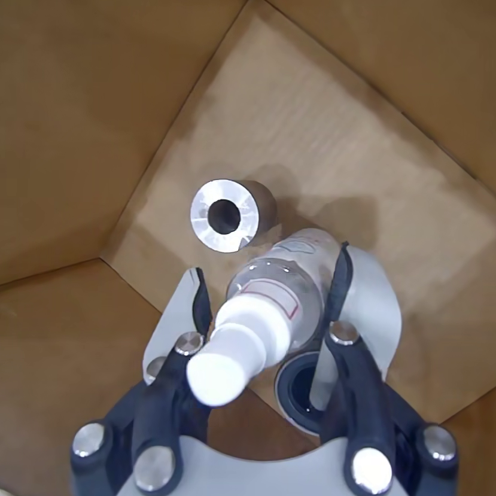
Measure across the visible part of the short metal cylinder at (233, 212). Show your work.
True size ≈ 3.6 cm
Edge pixels: (233, 180), (233, 251)
Size in pixels = 251 − 180 = 71 px
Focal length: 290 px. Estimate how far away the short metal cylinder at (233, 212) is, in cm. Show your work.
Depth = focal length × true size / size in pixels = 290 × 3.6 / 71 = 14.7 cm
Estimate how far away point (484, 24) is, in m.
0.066
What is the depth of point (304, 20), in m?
0.145
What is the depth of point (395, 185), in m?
0.170
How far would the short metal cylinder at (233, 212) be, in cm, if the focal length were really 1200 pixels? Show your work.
Depth = focal length × true size / size in pixels = 1200 × 3.6 / 71 = 60.8 cm
